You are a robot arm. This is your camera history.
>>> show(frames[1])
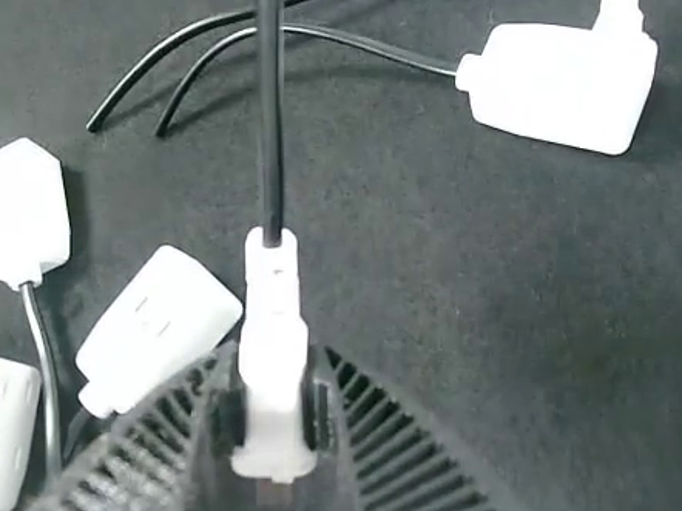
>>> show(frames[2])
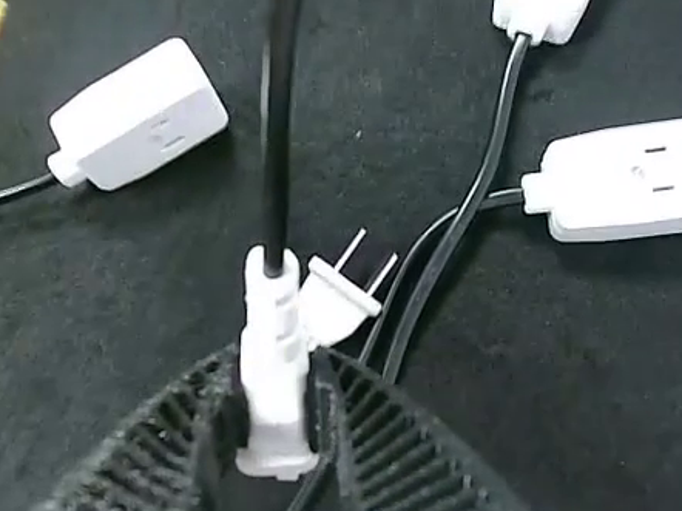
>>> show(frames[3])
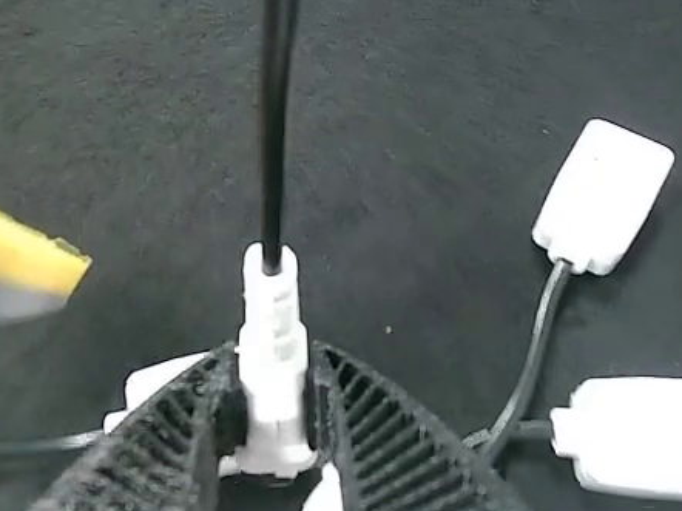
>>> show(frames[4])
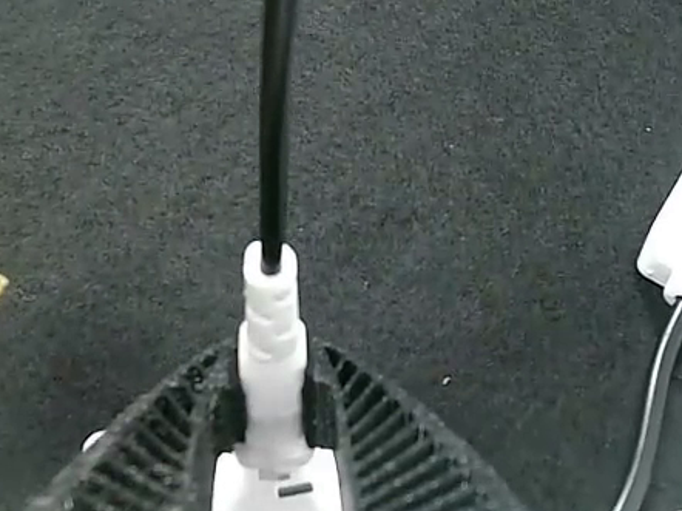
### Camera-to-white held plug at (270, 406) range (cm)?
About 12.0 centimetres

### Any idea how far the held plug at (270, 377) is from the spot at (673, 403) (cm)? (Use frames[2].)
About 12.6 centimetres

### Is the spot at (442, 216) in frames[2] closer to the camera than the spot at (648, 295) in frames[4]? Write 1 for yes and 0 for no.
0

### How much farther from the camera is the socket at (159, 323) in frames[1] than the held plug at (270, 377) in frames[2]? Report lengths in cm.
8.6 centimetres

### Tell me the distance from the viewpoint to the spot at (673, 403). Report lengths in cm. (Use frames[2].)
About 19.2 centimetres

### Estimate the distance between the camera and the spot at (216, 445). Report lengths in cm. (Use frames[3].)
About 11.2 centimetres

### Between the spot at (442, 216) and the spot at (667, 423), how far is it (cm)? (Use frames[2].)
About 8.4 centimetres

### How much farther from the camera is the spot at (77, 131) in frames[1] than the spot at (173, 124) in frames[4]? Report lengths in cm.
8.4 centimetres

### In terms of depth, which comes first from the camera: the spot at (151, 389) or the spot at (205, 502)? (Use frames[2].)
The spot at (205, 502)

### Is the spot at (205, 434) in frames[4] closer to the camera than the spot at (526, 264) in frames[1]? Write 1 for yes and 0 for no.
1

